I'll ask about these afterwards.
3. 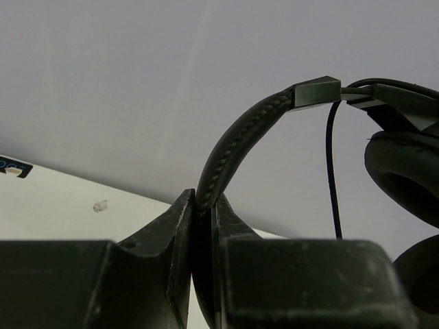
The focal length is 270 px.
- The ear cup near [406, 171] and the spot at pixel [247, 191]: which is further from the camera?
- the spot at pixel [247, 191]
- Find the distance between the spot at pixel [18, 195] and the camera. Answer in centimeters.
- 49.8 centimeters
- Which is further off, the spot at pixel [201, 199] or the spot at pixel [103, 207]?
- the spot at pixel [103, 207]
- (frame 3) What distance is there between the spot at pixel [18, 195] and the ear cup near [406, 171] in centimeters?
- 59.2 centimeters
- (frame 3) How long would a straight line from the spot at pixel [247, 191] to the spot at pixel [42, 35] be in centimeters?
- 42.8 centimeters
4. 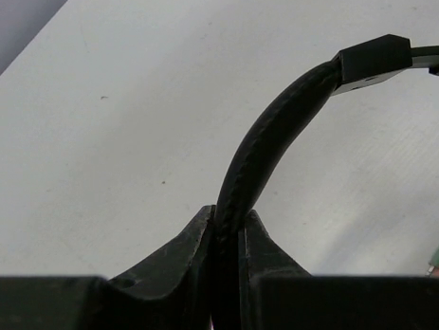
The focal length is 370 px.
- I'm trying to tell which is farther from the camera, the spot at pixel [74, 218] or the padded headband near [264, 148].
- the spot at pixel [74, 218]
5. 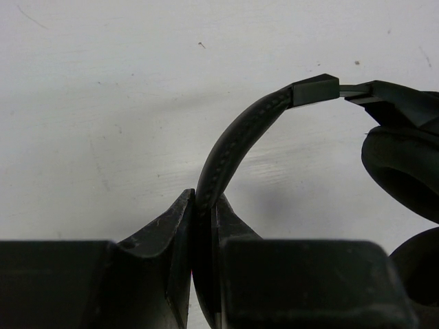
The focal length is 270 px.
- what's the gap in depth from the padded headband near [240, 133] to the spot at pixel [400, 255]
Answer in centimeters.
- 3.5 centimeters
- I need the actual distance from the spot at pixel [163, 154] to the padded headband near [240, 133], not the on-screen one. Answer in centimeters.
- 18.8 centimeters
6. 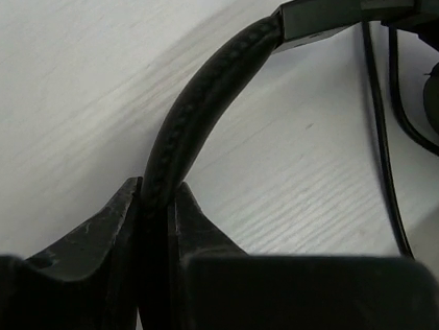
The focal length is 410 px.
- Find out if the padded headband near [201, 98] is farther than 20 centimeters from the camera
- no
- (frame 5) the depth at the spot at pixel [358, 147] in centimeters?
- 33.6 centimeters
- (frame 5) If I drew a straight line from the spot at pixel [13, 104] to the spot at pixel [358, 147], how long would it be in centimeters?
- 39.5 centimeters
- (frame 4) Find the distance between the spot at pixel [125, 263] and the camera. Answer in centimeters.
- 37.6 centimeters
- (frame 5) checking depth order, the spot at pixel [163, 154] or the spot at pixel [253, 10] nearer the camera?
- the spot at pixel [163, 154]
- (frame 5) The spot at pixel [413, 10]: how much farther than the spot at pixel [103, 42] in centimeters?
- 8.3 centimeters
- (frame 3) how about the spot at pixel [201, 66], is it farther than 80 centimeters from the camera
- no
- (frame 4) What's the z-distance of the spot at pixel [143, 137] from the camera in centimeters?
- 41.3 centimeters
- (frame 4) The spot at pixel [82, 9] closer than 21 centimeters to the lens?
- no
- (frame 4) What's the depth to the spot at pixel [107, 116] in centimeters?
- 44.0 centimeters
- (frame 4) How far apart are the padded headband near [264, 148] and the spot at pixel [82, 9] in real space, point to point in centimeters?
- 48.1 centimeters
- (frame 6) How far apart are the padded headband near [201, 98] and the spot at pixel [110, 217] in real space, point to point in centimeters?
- 4.1 centimeters
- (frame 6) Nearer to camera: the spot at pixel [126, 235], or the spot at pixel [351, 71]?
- the spot at pixel [126, 235]
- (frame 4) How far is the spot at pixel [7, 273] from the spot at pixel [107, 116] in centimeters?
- 21.0 centimeters
